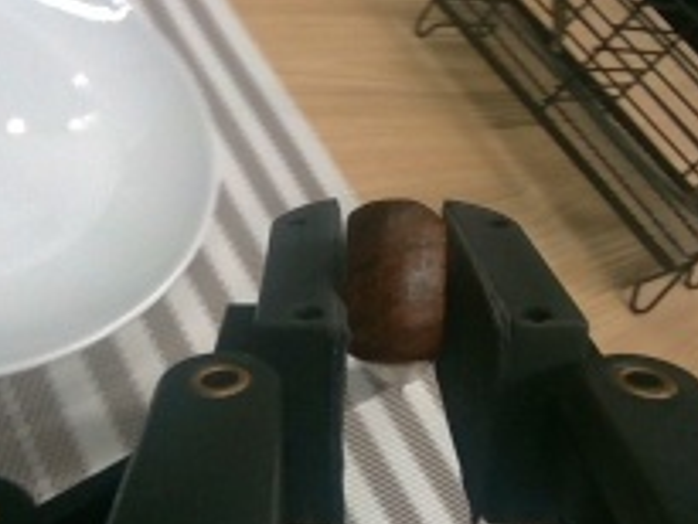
I wonder if the brown handle @ (393,280) is further away from the camera than point (76,355).
Answer: no
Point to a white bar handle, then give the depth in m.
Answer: I can't tell, because I don't see any white bar handle.
